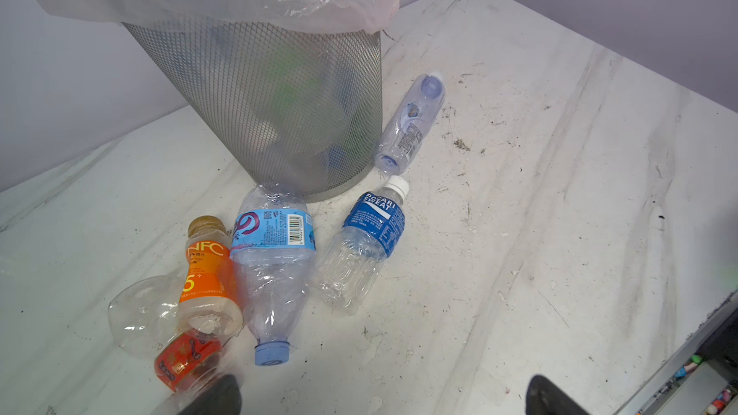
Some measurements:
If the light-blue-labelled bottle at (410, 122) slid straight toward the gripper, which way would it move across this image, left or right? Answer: left
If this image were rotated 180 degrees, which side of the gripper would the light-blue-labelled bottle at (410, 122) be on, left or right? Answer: left
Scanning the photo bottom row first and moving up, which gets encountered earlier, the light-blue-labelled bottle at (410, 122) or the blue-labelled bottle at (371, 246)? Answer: the blue-labelled bottle
